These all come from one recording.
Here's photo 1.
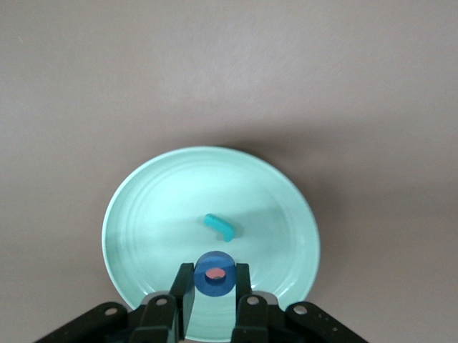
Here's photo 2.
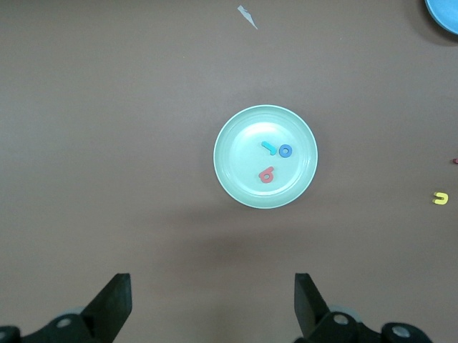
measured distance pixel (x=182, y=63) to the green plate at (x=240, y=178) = 251 mm.
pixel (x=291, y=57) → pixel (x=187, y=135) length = 250 mm.
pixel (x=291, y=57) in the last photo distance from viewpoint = 526 mm.
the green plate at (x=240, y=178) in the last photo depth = 547 mm.
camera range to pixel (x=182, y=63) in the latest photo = 533 mm.
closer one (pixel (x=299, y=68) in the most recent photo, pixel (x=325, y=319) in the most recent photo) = Pixel (x=325, y=319) in the most recent photo.
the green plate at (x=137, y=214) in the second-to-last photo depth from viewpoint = 256 mm.
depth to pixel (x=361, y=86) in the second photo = 528 mm.
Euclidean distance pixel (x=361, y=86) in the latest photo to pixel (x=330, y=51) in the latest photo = 91 mm.
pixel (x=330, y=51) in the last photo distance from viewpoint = 522 mm.
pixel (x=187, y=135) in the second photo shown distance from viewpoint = 549 mm.
